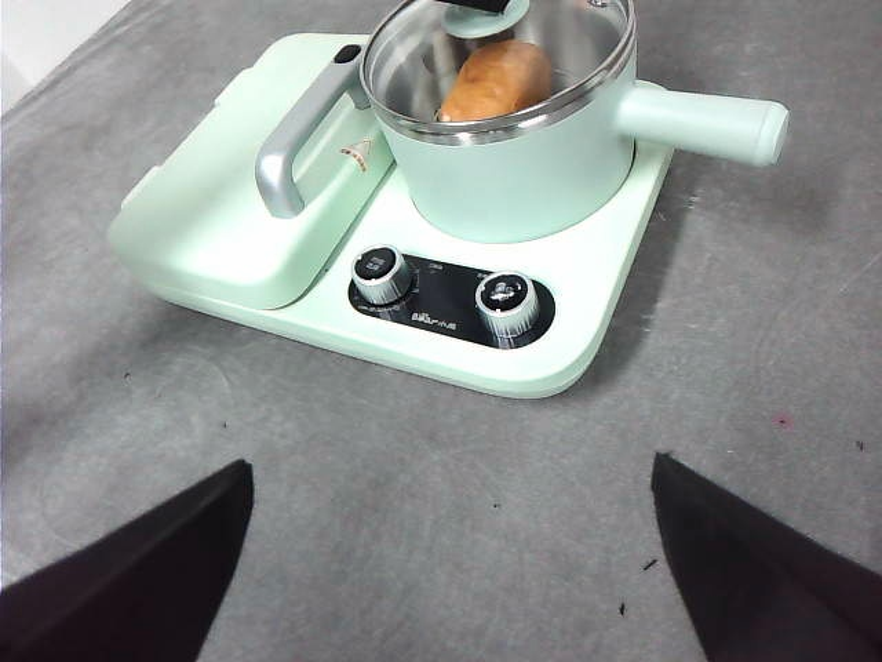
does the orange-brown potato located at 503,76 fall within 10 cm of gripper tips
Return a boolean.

False

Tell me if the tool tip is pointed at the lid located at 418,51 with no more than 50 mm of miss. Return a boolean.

False

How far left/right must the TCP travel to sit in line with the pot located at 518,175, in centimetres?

I'd say 3.7 cm to the right.

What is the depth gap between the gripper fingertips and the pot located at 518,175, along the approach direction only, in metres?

That'd be 0.248 m.

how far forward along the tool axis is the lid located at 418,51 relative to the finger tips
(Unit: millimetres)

Around 318 mm to go.

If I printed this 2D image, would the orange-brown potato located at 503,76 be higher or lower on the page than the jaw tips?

In the 2D image, the orange-brown potato located at 503,76 appears higher than the jaw tips.

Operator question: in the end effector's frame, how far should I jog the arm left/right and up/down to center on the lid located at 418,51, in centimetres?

The in-plane displacement from the gripper axis to the lid located at 418,51 amounts to 2.1 cm to the left and 9.3 cm up.

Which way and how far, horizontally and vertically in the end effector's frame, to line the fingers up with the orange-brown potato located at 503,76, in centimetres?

Move 2.8 cm to the right and 7.8 cm up.

